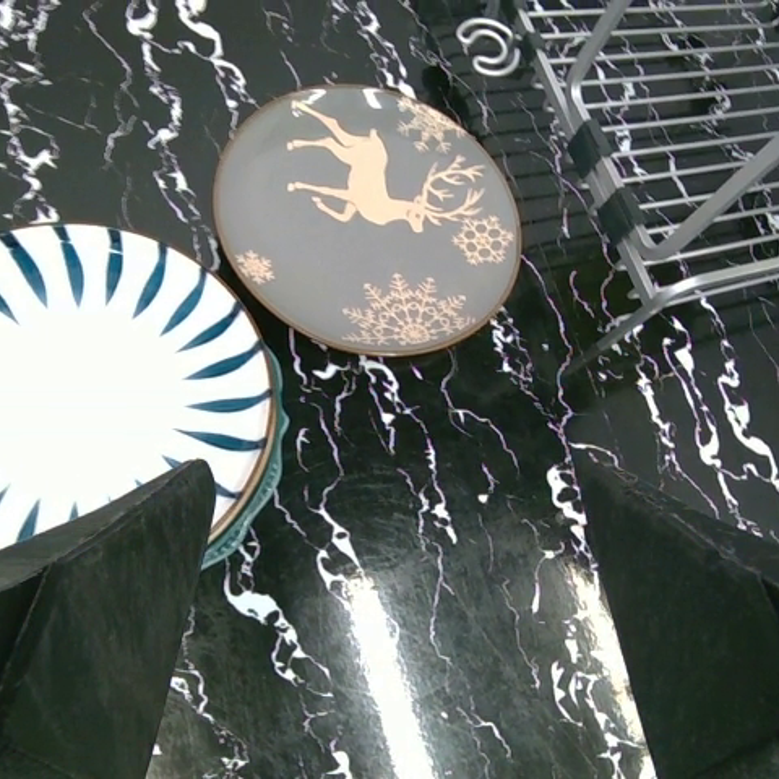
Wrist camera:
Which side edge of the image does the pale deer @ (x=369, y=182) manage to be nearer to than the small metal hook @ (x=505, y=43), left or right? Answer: left
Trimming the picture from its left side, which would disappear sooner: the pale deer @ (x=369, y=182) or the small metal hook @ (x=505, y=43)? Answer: the pale deer
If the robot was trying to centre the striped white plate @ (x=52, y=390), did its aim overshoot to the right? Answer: yes
